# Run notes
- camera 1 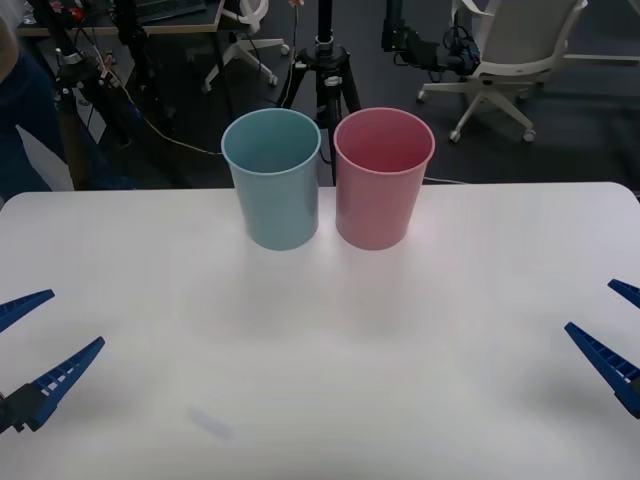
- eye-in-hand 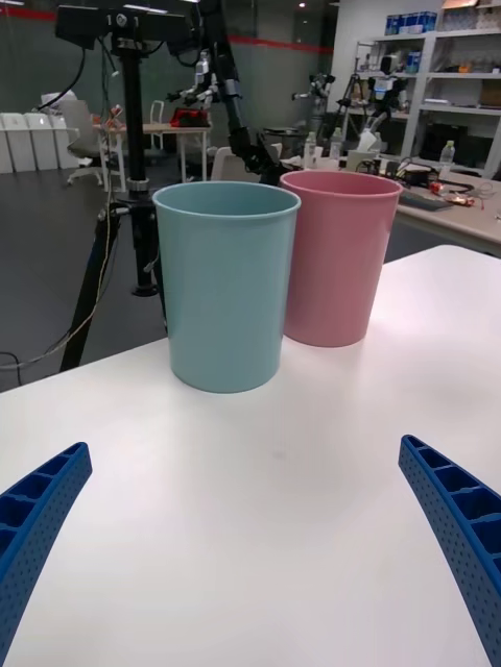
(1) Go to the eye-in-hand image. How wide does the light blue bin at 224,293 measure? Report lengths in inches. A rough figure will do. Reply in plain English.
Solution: About 6 inches across.
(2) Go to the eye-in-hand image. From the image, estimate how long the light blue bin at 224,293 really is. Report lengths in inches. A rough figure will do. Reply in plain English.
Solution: I make the light blue bin at 224,293 about 11 inches.
